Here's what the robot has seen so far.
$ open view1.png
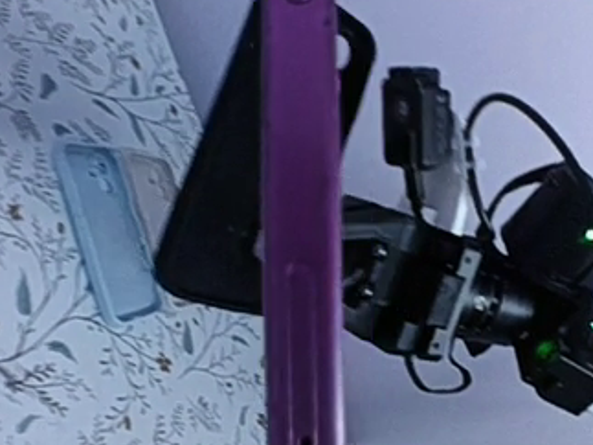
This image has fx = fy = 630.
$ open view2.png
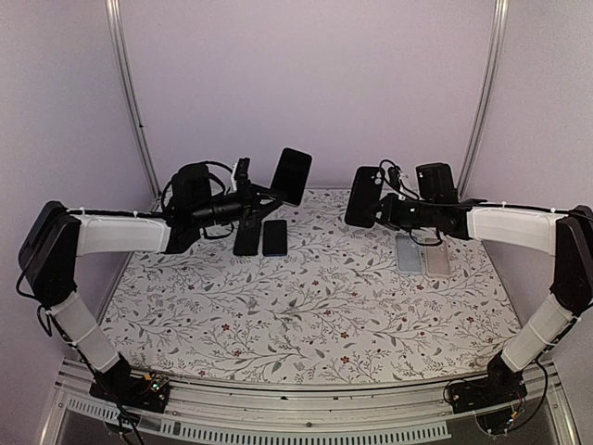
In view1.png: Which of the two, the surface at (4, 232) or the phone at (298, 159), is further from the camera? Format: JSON {"answer": "surface at (4, 232)"}
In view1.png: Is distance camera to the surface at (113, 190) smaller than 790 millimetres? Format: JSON {"answer": true}
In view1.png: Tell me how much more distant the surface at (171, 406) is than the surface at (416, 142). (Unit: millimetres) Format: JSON {"answer_mm": 180}
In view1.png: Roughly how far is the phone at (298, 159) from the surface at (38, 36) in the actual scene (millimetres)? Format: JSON {"answer_mm": 503}
